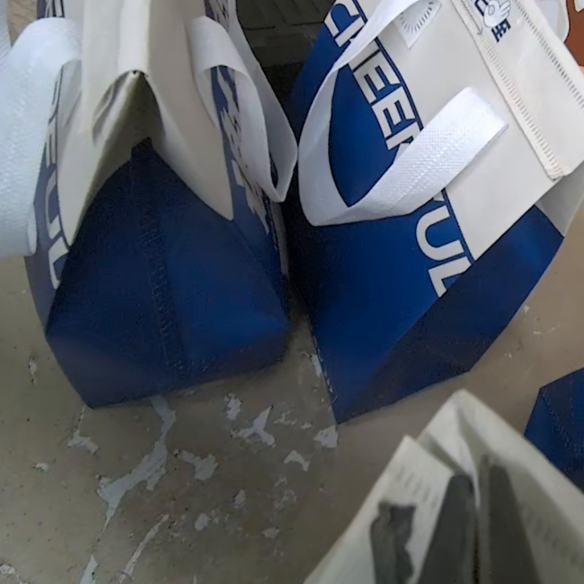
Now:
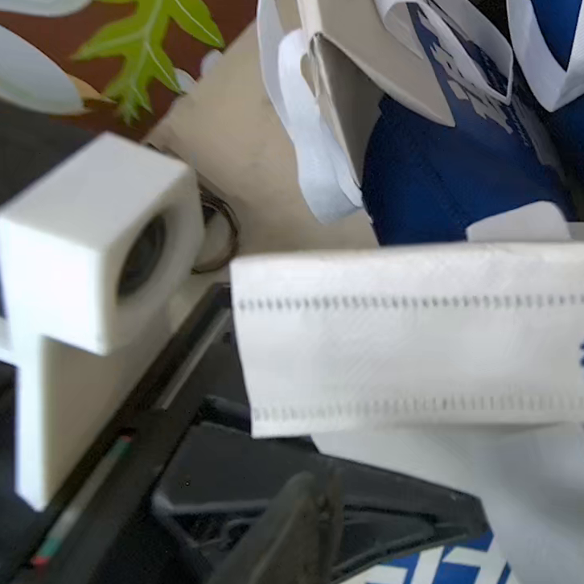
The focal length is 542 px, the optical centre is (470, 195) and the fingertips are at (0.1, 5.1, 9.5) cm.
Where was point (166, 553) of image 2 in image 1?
out of view
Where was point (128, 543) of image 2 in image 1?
out of view
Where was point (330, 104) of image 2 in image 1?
[97, 142]
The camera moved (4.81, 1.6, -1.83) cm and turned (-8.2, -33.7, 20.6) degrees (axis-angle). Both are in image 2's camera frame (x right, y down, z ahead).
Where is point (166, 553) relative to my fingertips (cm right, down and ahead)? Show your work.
Same point in image 1: out of view, so can't triangulate
Estimated depth: about 13.6 cm
Right of the camera: about -7.6 cm
Down from the camera: about 8.4 cm
From the fingertips = (right, down, depth) - fingertips = (-7.6, 8.4, 13.6) - (0.1, 5.1, 9.5) = (-7.7, 3.3, 4.1) cm
Between the fingers? no
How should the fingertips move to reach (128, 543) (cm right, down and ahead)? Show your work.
Same point in image 1: out of view, so can't triangulate
Estimated depth: about 12.6 cm
Right of the camera: about -8.0 cm
Down from the camera: about 7.6 cm
From the fingertips = (right, down, depth) - fingertips = (-8.0, 7.6, 12.6) - (0.1, 5.1, 9.5) = (-8.1, 2.5, 3.1) cm
Between the fingers? no
